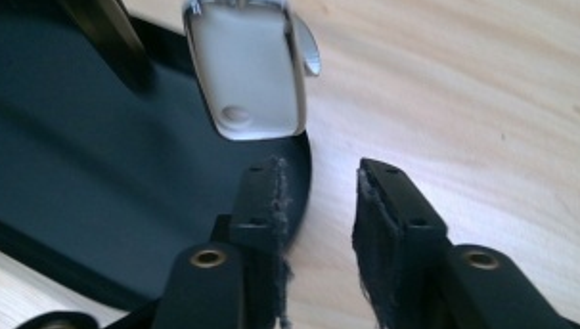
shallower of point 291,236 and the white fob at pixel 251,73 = white fob at pixel 251,73
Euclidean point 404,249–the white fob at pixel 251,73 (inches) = 4
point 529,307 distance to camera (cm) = 6
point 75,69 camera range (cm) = 28
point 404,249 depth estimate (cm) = 7
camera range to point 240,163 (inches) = 10
